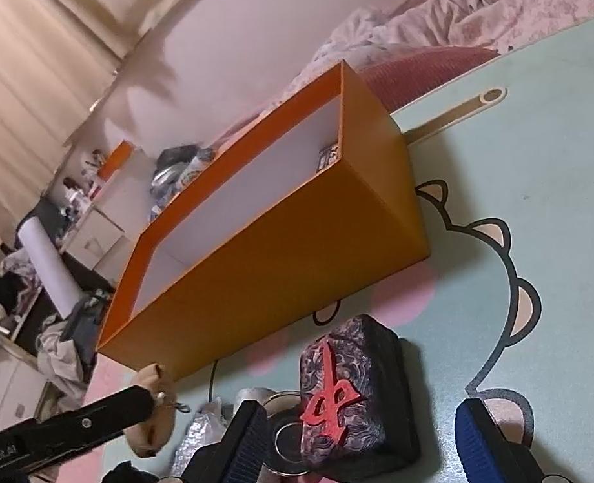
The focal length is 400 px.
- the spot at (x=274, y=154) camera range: 30.5cm
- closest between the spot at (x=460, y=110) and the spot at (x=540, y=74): the spot at (x=540, y=74)
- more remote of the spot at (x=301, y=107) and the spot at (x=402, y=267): the spot at (x=301, y=107)
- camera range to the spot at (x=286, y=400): 17.2cm
